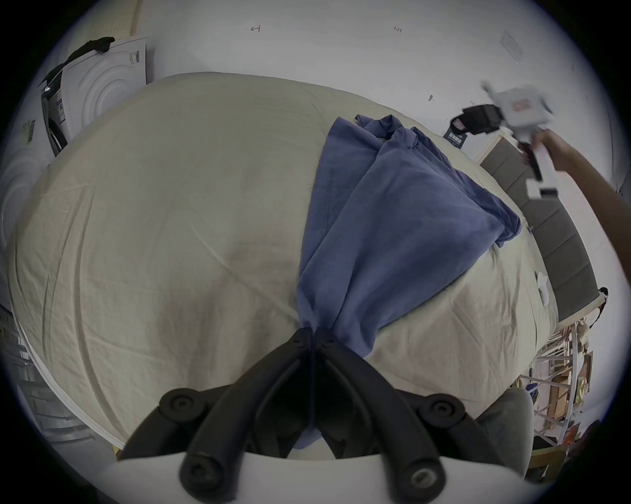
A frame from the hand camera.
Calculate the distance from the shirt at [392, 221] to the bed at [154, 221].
235 millimetres
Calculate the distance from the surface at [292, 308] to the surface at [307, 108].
423 millimetres
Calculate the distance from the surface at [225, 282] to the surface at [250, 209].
72 millimetres
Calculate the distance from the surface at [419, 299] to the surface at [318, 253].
102 millimetres
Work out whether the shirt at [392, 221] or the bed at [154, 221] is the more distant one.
The shirt
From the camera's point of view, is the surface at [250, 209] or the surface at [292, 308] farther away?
The surface at [250, 209]
